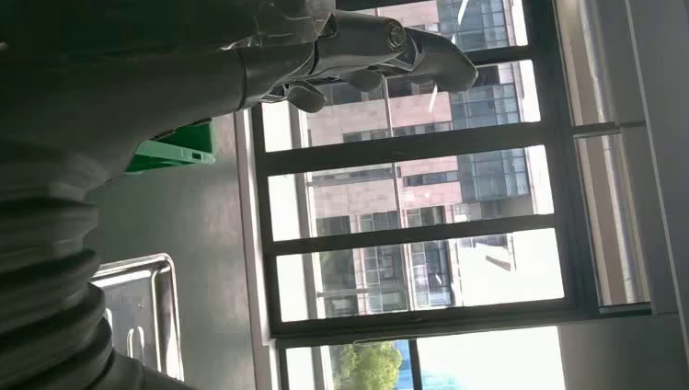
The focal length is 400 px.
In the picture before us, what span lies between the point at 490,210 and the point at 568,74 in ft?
3.65

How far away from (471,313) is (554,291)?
0.57m

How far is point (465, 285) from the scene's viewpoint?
9.189 feet

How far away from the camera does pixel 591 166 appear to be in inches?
102.49

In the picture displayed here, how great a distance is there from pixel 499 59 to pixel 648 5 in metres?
0.93

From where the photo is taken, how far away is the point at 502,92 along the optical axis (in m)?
2.89

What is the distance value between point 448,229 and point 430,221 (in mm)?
143

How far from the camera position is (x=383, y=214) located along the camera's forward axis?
305.0cm

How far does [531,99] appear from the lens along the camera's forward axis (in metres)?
2.82

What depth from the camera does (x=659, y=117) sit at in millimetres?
2200

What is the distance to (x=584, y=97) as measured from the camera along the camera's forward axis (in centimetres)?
265.6

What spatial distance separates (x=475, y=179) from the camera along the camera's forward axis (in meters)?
2.90

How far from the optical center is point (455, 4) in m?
3.04

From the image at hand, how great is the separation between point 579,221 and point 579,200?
0.465 feet

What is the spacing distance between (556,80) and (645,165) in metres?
0.82

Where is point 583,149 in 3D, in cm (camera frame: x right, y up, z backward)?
(165.0, 31.4, -263.0)

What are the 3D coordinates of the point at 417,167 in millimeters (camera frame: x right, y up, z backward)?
(563, 211, -3027)

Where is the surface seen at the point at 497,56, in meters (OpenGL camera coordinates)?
(1.152, 1.043, -2.890)
